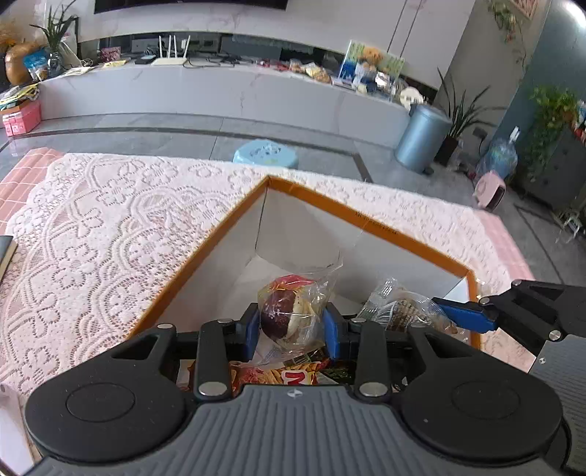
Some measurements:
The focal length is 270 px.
Straight-line distance, the orange-rimmed white box located at (381, 226) to the spot at (266, 21)? -> roughly 161.3 cm
How much distance separates the camera from the spot at (177, 63)? -> roughly 115.1 cm
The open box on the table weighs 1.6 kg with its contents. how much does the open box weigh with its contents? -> The open box weighs 1.6 kg with its contents.
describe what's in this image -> A black gripper is holding a clear plastic-wrapped item with dark red and tan contents over an open box on a table with a lacy white cloth, with plants and assorted items in the background.
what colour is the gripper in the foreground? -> Mostly black
In this picture, how far from the camera is the spot at (290, 166)? -> roughly 95.0 cm
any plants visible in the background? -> Yes, there are several green plants in the background.
Between the orange-rimmed white box located at (381, 226) and the spot at (245, 188), which is at greater depth? -> the spot at (245, 188)
